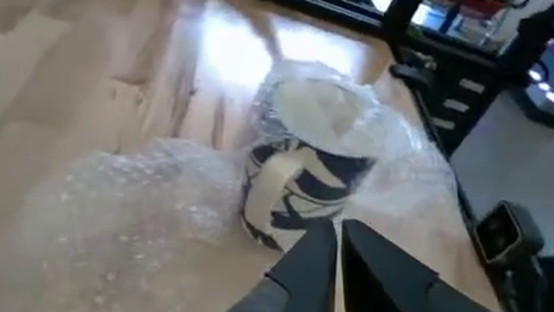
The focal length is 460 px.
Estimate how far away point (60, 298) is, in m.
0.258
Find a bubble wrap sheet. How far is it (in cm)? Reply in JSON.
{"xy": [125, 251], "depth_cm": 29.6}
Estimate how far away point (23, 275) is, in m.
0.261
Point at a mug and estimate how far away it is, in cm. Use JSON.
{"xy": [311, 162], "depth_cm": 27.7}
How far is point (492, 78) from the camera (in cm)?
80.2
